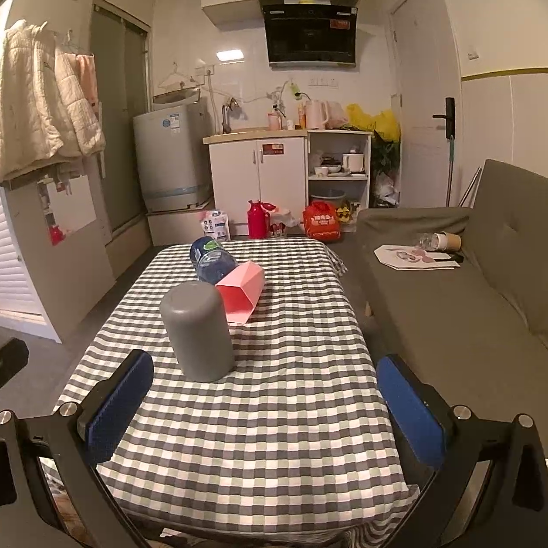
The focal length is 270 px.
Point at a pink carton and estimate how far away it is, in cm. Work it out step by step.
Location: (241, 288)
Edge pixels: (218, 282), (258, 299)
Apparent size = √((258 − 218)² + (299 − 282)²) = 43 px
Physical size ≈ 6.1 cm
Distance from the camera = focal length × physical size ÷ apparent size = 270 × 6.1 ÷ 43 = 38.3 cm
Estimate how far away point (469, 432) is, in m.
0.050
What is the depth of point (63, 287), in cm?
108.9
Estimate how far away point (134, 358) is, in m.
0.091
